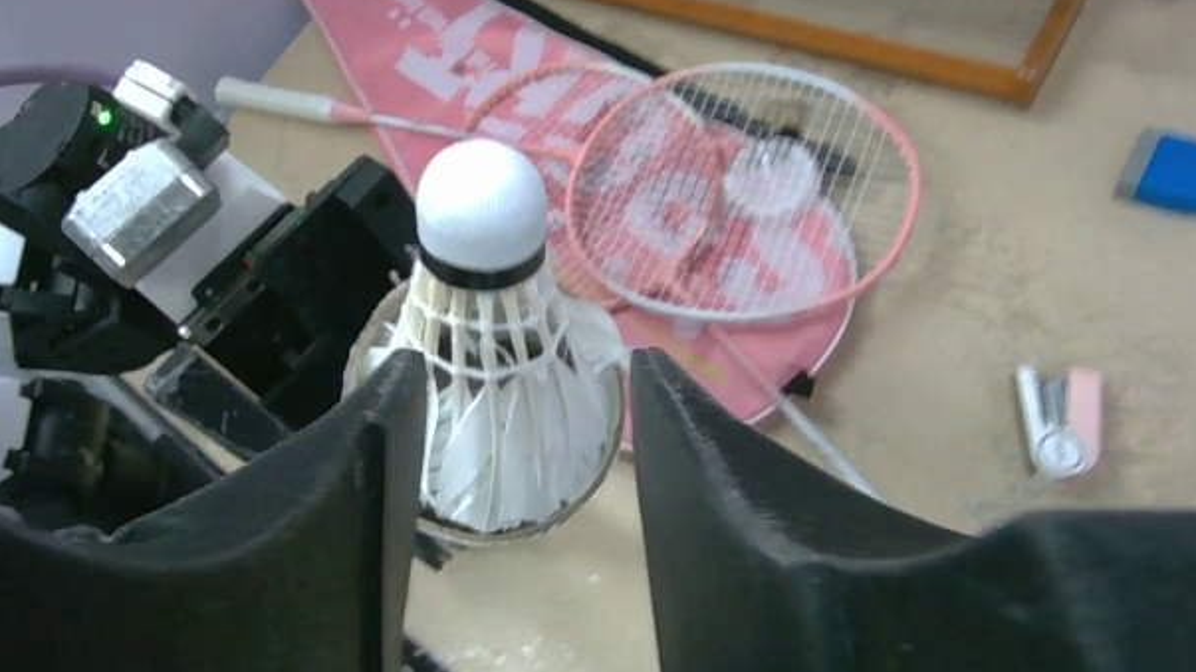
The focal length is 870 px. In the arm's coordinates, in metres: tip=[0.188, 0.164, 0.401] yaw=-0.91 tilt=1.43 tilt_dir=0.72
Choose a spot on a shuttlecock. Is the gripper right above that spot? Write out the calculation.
Shuttlecock: pixel (524, 349)
Where the gripper would land: (800, 642)
Gap right in the picture ≈ -0.012 m
Gap up in the picture ≈ 0.017 m
Picture right, in the arm's axes = (cos(yaw), sin(yaw)) = (cos(-0.91), sin(-0.91)) = (0.614, -0.790)
Picture up, in the arm's axes = (-sin(yaw), cos(yaw)) = (0.790, 0.614)
Move = gap right · picture right + gap up · picture up = -0.012 · (0.614, -0.790) + 0.017 · (0.790, 0.614) = (0.006, 0.020) m
Target = tip + move = (0.188, 0.164) + (0.006, 0.020) = (0.194, 0.184) m
Distance to move = √(0.006² + 0.020²) = 0.021 m
Lined up (within 0.02 m)? 0.021 ≥ 0.02, so no
